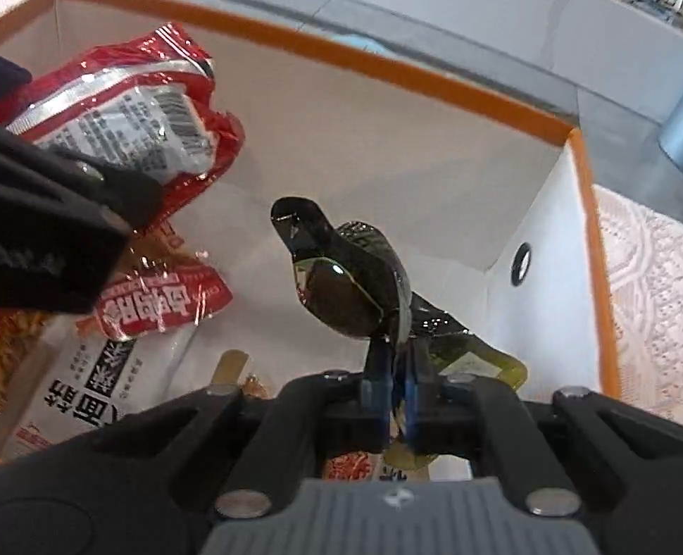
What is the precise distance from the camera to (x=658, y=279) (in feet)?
1.123

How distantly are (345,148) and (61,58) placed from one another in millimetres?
178

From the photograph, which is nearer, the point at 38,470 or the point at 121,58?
the point at 38,470

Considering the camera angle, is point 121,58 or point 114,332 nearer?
point 121,58

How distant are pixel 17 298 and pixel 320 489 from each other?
54mm

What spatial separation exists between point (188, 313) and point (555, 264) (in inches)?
6.55

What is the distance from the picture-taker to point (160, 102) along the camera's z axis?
14.8 cm

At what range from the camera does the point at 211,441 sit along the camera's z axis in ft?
0.255

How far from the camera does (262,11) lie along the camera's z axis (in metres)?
1.290

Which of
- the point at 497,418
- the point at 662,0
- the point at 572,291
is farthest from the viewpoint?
the point at 662,0

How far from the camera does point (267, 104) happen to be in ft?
0.830

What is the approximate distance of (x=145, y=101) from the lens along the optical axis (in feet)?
0.479

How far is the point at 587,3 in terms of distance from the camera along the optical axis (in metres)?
1.197

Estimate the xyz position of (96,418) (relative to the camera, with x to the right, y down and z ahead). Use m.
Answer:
(-0.109, 0.064, 0.211)

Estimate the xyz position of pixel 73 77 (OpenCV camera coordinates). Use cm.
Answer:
(-9.0, -6.2, 14.9)

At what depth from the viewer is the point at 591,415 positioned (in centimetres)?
7.9

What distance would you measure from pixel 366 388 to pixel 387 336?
3.4 centimetres

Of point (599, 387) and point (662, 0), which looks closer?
point (599, 387)

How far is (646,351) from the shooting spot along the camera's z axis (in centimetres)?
29.9

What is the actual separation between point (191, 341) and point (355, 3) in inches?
56.88

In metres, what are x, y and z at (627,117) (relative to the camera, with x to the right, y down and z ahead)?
(0.842, -0.464, 1.349)

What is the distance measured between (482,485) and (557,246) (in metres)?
0.176

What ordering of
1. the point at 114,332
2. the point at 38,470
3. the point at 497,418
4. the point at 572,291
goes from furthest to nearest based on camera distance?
the point at 114,332 > the point at 572,291 > the point at 497,418 > the point at 38,470
